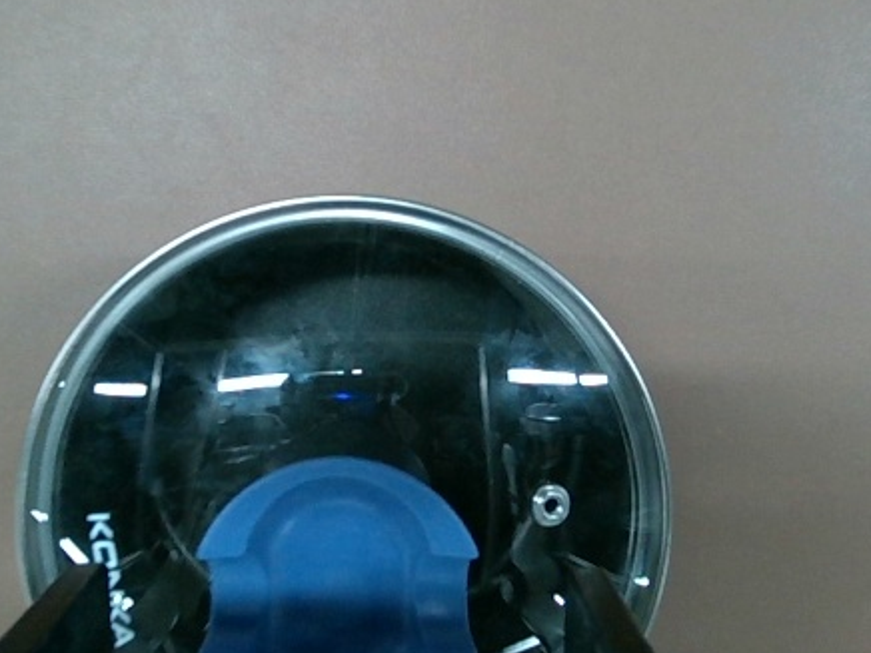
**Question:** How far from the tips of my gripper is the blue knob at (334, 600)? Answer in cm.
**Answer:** approximately 0.9cm

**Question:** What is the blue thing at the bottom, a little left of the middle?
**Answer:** It is the blue plastic handle of a glass lid.

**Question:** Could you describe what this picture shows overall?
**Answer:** A round glass lid with a shiny metal rim and a blue handle sits against a plain brownish surface. Bright lights are reflected in the dark-looking glass, and dark gripper tips poke in at the bottom of the view.

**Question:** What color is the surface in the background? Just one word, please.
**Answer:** Brown

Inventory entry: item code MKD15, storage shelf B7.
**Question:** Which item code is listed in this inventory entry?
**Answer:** The item code listed is MKD15.

